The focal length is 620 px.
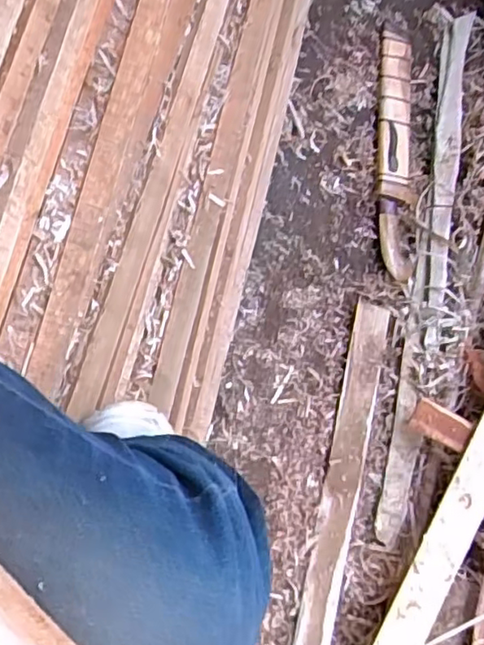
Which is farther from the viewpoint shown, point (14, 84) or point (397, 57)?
point (397, 57)

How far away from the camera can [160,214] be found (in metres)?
0.72

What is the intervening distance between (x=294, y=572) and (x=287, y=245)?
0.48 meters

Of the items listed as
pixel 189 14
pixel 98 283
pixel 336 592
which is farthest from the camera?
pixel 336 592

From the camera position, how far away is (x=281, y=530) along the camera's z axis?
0.91 metres

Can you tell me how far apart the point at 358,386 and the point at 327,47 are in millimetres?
576

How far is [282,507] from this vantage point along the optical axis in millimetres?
912

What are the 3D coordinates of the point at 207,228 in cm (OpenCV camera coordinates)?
(-4.1, -11.4, 75.5)

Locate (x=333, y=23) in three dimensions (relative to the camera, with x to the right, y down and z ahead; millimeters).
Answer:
(158, -518, 1062)

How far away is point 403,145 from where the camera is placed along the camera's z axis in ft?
3.48

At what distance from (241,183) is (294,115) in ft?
0.79

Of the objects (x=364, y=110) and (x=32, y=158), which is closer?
(x=32, y=158)

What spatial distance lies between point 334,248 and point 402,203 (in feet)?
0.46

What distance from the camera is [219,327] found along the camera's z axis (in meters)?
0.81

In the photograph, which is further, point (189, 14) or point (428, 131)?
point (428, 131)

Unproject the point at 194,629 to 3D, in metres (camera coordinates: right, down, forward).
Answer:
(-0.017, 0.111, 0.230)

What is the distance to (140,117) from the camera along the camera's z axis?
0.71 m

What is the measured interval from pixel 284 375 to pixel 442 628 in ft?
1.29

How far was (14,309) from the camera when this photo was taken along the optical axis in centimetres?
62.8

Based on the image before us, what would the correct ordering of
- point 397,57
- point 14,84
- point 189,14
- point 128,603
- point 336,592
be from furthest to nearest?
point 397,57, point 336,592, point 189,14, point 14,84, point 128,603

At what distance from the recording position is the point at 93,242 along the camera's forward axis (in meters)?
0.66

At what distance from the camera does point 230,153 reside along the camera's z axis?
2.564 feet

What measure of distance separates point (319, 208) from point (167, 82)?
35.3 centimetres
